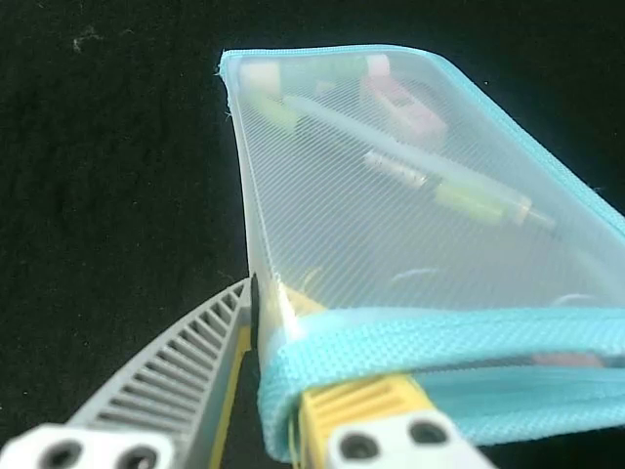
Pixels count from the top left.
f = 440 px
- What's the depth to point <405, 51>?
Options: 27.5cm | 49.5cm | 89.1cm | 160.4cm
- 27.5cm
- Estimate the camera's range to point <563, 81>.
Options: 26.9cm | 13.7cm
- 26.9cm
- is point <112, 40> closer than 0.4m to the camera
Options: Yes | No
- Yes
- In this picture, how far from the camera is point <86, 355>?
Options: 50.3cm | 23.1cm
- 23.1cm
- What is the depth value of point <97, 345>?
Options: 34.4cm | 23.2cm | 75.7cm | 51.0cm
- 23.2cm
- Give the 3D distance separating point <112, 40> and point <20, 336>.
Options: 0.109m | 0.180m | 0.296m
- 0.180m
